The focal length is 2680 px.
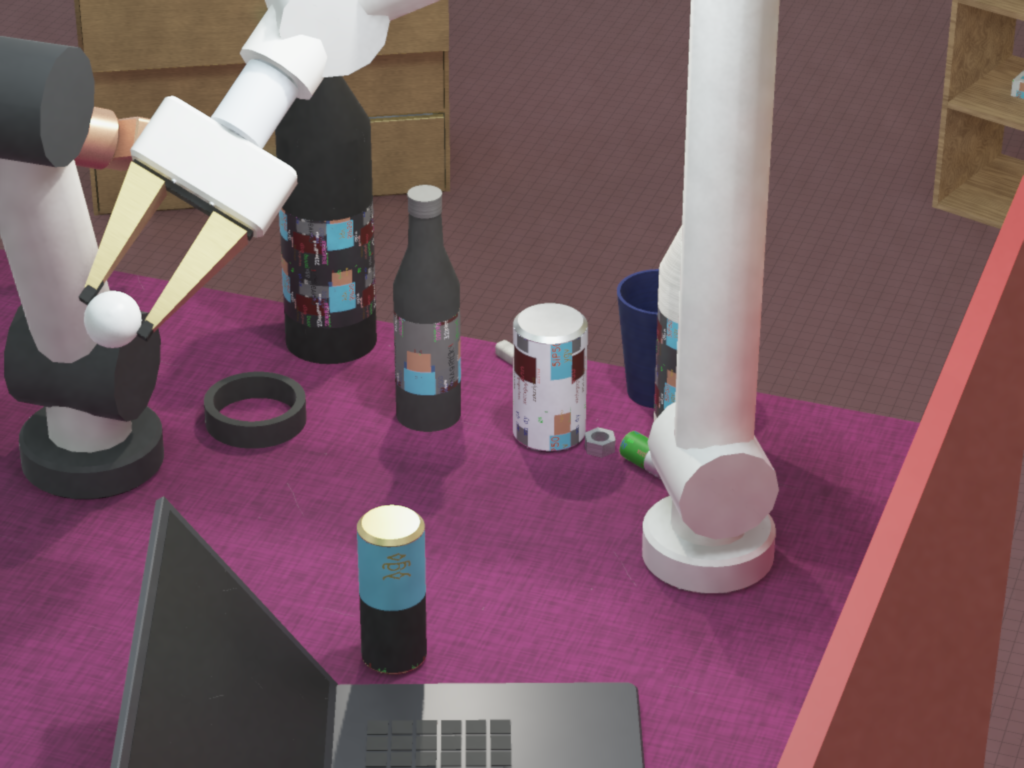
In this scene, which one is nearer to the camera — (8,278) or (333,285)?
(333,285)

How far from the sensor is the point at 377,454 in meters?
2.418

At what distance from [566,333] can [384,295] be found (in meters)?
1.600

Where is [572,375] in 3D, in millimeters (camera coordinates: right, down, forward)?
(54, -8, 2381)

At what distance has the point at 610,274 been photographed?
3.995m

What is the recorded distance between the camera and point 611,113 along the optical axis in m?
4.444

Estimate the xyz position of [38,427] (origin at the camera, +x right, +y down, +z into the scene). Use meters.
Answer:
(-0.422, 0.039, 2.391)

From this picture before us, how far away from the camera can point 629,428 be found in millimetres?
2455

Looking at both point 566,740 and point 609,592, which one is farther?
point 609,592

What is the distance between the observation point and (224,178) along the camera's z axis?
2.038 m

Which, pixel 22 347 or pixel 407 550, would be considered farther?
pixel 22 347

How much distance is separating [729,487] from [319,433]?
1.433ft

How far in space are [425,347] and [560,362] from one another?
12.6 cm

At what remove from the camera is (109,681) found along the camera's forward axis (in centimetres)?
214.3

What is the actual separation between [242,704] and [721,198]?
53.1 centimetres

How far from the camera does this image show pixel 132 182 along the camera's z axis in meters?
2.034

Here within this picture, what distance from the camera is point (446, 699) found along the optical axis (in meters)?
2.106

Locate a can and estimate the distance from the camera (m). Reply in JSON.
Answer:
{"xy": [392, 589], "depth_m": 2.101}
